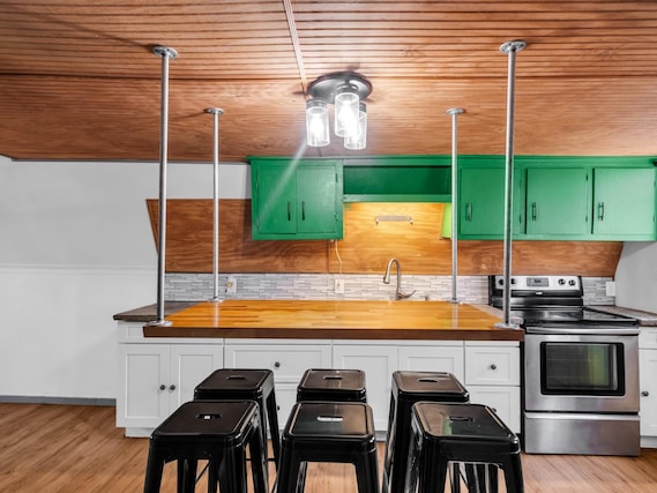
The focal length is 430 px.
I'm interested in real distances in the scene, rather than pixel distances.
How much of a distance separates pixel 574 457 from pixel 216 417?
2.71 meters

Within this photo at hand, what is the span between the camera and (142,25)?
1443 mm

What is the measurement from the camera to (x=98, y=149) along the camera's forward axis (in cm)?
334

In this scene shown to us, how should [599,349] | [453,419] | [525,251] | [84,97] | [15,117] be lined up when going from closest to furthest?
[453,419]
[84,97]
[15,117]
[599,349]
[525,251]

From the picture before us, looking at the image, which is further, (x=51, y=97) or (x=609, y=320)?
(x=609, y=320)

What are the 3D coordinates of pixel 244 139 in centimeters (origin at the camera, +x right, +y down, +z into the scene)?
(-58, -74, 294)

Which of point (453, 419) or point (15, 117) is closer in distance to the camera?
point (453, 419)

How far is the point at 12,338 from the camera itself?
3.95 metres

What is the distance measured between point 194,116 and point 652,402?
368 cm

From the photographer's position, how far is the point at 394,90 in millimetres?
2013

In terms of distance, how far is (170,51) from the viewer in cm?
162

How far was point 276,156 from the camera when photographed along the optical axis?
3.47 metres

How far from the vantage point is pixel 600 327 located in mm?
3076

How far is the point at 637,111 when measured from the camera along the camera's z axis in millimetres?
2279

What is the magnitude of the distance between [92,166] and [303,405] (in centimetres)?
318

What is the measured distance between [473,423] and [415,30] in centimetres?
138

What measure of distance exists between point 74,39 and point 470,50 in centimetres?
145

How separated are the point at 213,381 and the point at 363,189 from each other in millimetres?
2147

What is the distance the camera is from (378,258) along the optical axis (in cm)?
377

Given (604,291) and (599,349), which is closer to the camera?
(599,349)

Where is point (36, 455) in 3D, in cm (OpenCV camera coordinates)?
(-203, 146, 299)

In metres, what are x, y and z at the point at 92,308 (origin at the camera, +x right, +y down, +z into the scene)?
(-2.16, 0.57, 3.93)

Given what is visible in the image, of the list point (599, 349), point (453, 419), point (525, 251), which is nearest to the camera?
point (453, 419)
